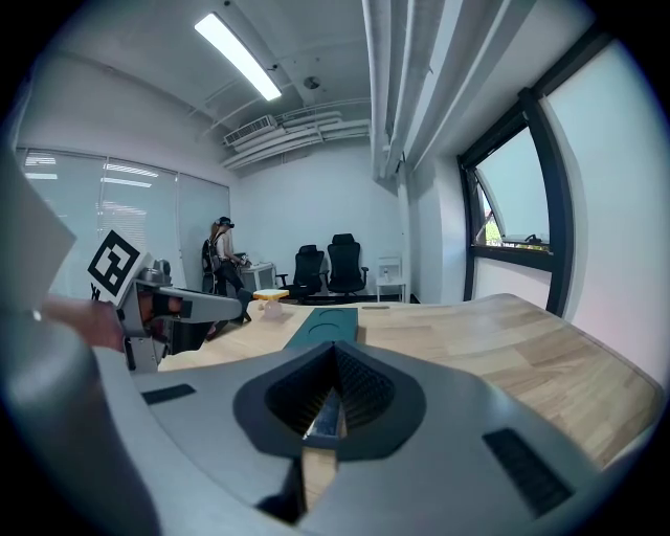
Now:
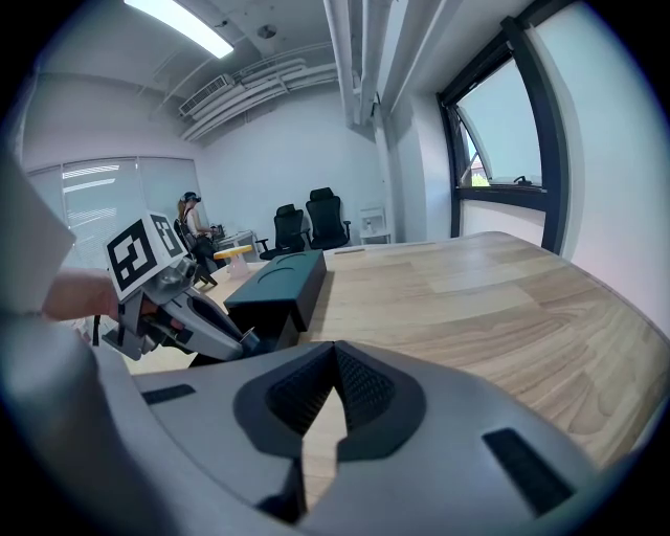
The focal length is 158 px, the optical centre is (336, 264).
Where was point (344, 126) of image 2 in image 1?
[371, 178]
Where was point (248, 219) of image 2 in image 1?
[271, 251]
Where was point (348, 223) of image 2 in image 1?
[365, 269]
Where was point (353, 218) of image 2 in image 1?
[371, 265]
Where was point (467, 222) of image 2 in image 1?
[479, 279]
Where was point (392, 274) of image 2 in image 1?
[414, 336]
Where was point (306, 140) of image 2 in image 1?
[334, 188]
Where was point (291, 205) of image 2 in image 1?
[313, 246]
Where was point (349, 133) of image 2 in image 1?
[374, 186]
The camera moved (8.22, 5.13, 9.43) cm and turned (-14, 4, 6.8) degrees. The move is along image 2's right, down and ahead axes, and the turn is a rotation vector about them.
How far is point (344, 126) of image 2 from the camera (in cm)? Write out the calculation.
Same point in image 1: (371, 178)
Lens distortion: too large to triangulate
Depth by eye ~ 187.2 cm
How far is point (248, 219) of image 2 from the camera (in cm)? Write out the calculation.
Same point in image 1: (271, 251)
Lens distortion: too large to triangulate
Depth by eye ~ 251.6 cm
